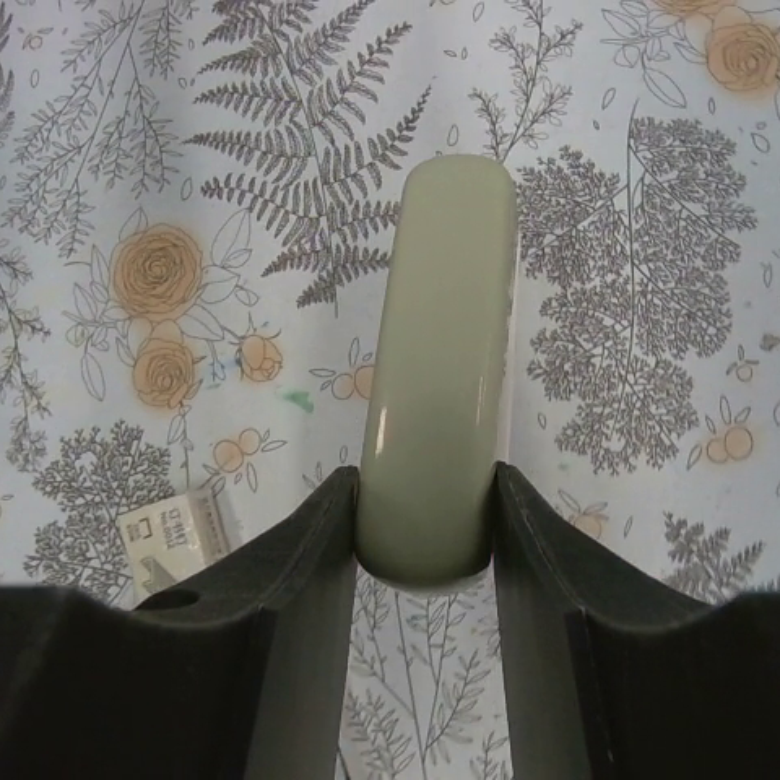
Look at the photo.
**how wide the pale green stapler is?**
about 2.9 centimeters

**Depth estimate for the pale green stapler, please.**
about 13.7 centimeters

**Estimate the actual length of the pale green stapler.**
about 10.2 centimeters

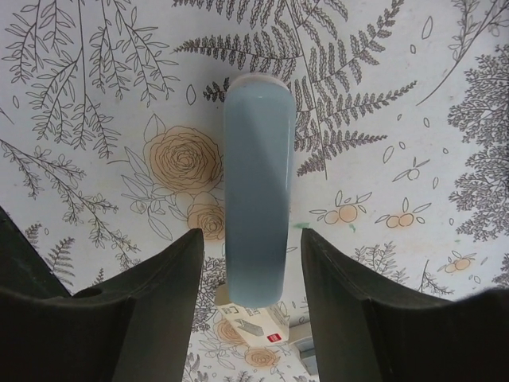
**how wide the light-blue stapler bar is?**
about 2.6 centimeters

**Depth estimate for the light-blue stapler bar, please.**
about 13.1 centimeters

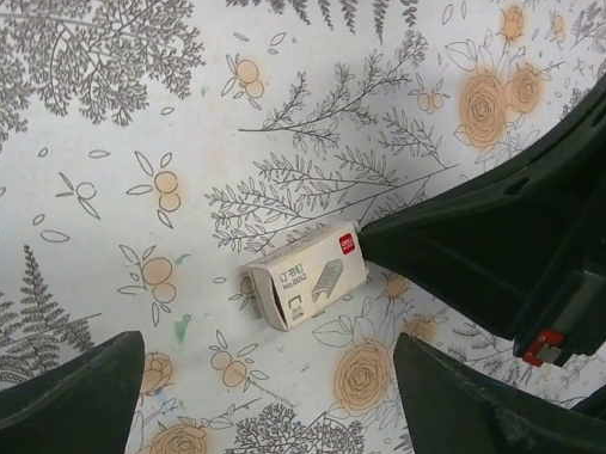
**how wide the packet is?**
about 3.3 centimeters

**Depth estimate for the packet, please.**
about 20.7 centimeters

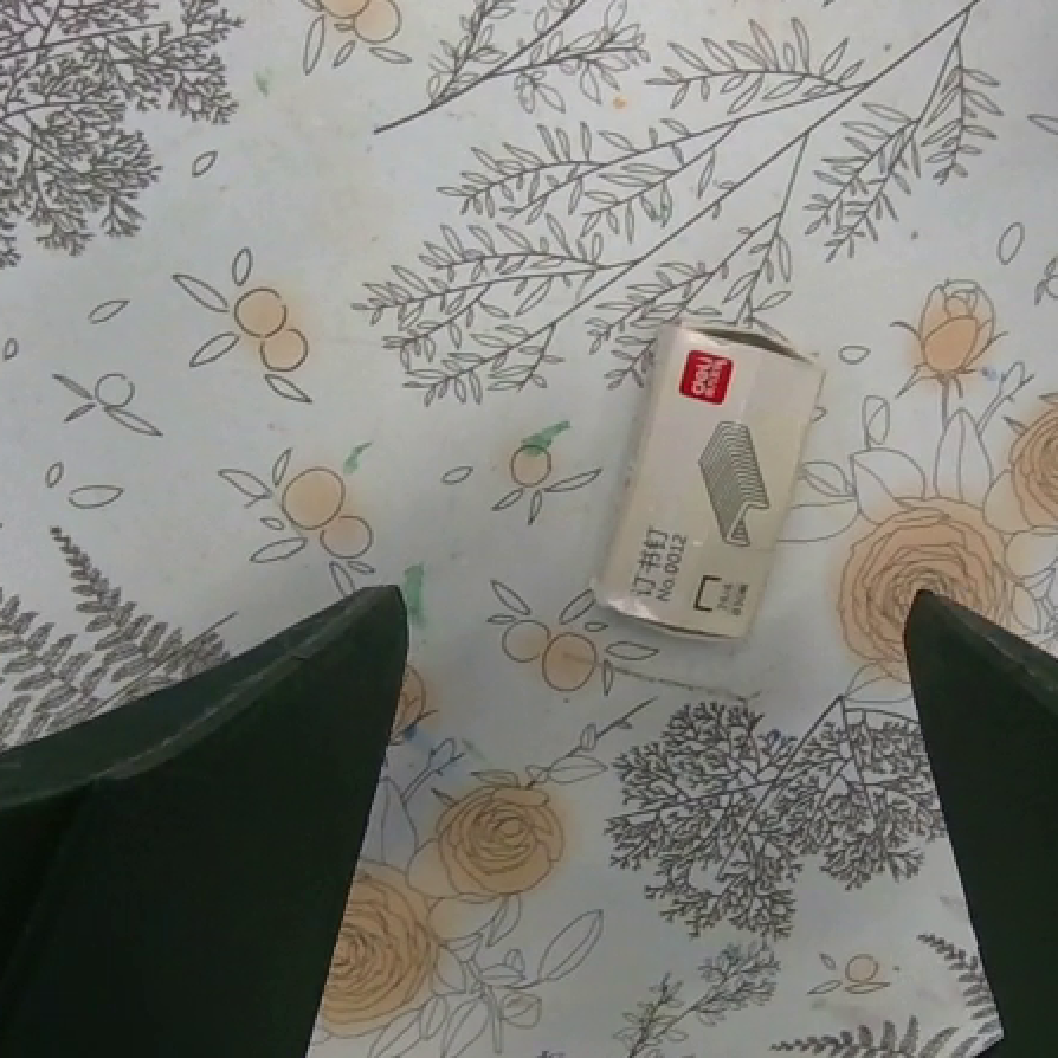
**how wide the small whitish box is?**
about 3.1 centimeters

**Depth estimate for the small whitish box, please.**
about 17.3 centimeters

